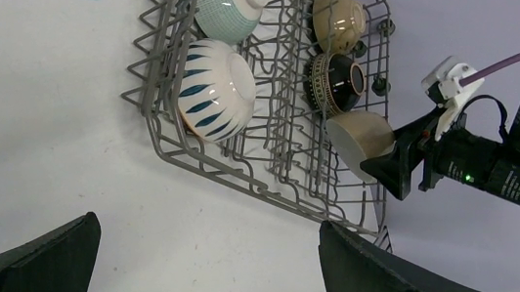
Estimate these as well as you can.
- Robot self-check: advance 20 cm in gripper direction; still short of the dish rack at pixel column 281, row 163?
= Yep.
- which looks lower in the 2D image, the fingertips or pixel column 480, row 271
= Pixel column 480, row 271.
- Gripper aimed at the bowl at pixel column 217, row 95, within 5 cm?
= Nope.
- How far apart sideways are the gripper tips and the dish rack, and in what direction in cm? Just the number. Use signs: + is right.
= 8.7
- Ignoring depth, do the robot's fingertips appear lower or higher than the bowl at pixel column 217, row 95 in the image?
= Lower.
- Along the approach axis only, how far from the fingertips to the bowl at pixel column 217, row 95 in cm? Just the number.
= 21.9
